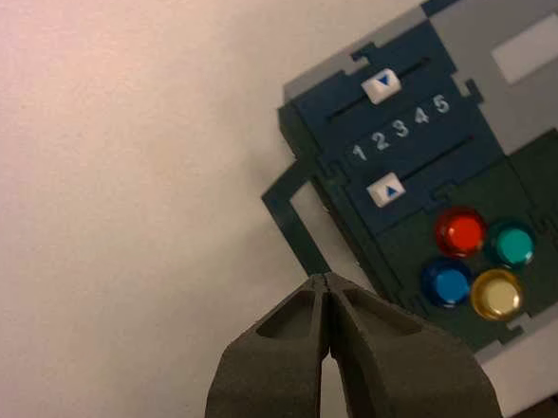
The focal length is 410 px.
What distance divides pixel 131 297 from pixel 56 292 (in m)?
0.064

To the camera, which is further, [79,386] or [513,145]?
[79,386]

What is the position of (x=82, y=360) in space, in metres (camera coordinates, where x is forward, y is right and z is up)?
(0.358, -0.169, -0.131)

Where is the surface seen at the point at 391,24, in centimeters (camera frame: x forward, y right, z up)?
(25.7, 7.1, 11.7)

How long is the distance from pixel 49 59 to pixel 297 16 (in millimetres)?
209

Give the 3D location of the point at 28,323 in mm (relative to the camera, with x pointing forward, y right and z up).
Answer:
(358, -214, -99)

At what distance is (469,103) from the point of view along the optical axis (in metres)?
0.258

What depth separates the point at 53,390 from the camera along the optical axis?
360mm

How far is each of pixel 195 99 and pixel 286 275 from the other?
167mm

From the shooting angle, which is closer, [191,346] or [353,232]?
[353,232]

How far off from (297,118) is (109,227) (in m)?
0.195

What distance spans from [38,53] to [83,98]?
2.05 inches

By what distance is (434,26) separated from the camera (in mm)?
257

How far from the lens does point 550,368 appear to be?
34.9 centimetres

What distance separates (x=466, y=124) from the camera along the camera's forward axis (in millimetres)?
258

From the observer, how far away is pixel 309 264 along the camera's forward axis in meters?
0.263

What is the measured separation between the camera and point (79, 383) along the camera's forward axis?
359 mm

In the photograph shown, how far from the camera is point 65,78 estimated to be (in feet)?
1.148

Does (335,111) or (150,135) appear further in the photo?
(150,135)

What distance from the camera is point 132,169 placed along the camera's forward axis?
35.1 cm

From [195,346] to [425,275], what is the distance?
0.207m
